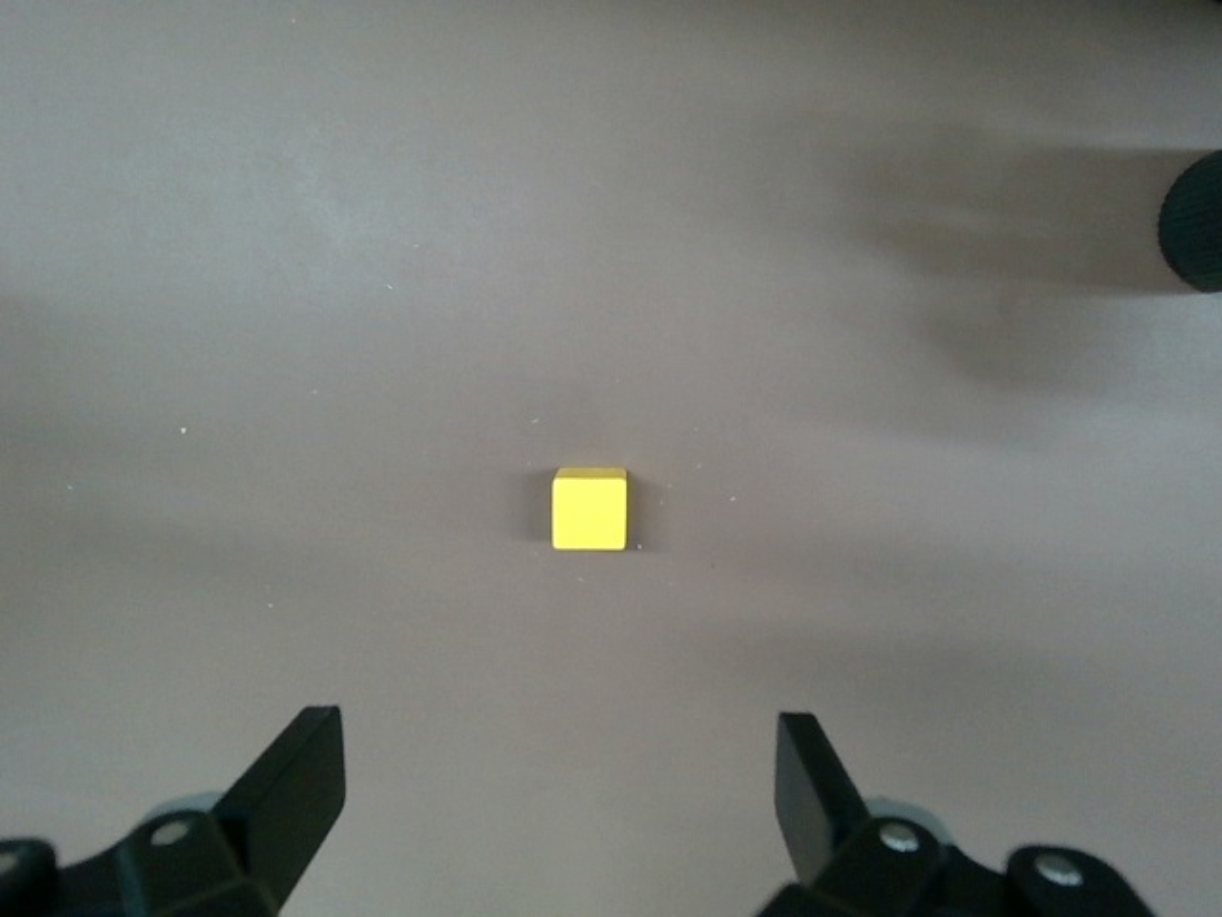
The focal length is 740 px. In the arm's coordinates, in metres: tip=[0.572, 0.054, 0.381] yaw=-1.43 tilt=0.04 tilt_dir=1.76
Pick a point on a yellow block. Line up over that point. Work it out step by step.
Yellow block: at (587, 495)
Going straight down, the gripper lands at: (614, 490)
Error right in the picture ≈ -0.018 m
Error up in the picture ≈ -0.004 m
Picture right, in the arm's axes = (cos(yaw), sin(yaw)) = (cos(-1.43), sin(-1.43)) = (0.140, -0.990)
Picture up, in the arm's axes = (-sin(yaw), cos(yaw)) = (0.990, 0.140)
Move = error right × picture right + error up × picture up = -0.018 × (0.140, -0.990) + (-0.004) × (0.990, 0.140) = (-0.006, 0.017) m
Goal = tip + move = (0.572, 0.054) + (-0.006, 0.017) = (0.566, 0.071) m
Distance to move = √((-0.006)² + 0.017²) = 0.018 m
Lined up already (within 0.02 m)? 0.018 < 0.02, so yes
